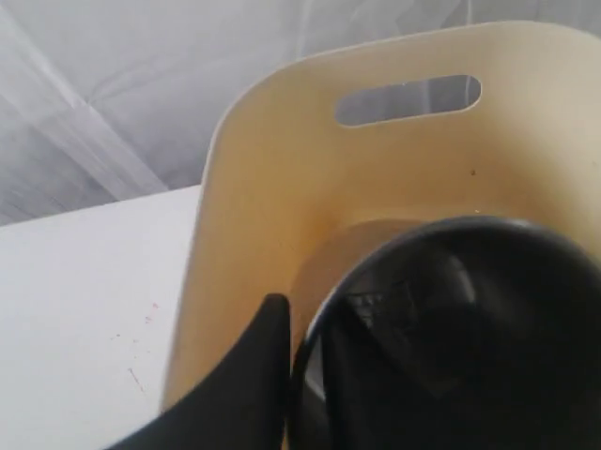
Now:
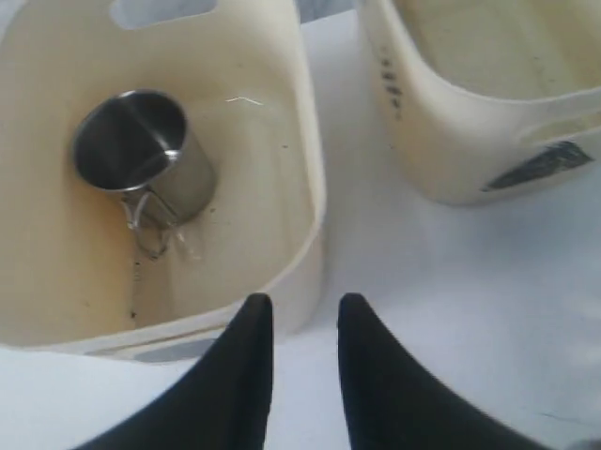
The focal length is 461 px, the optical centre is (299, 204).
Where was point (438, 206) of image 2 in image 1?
out of view
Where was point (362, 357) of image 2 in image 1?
on the gripper
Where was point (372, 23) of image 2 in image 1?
out of view
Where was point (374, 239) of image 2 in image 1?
out of view
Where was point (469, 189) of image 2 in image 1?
out of view
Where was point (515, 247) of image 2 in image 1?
out of view
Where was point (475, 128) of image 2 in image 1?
out of view
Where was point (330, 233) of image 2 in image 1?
out of view
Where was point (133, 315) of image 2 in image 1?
out of view
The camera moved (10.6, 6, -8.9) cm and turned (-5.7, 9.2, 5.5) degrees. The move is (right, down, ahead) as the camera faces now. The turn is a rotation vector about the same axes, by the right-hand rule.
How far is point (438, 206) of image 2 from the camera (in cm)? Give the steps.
In image 1: out of view, so can't triangulate
Depth ≈ 35.4 cm
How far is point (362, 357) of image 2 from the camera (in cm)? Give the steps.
In image 1: it moves with the camera, so can't triangulate
Depth ≈ 9.6 cm
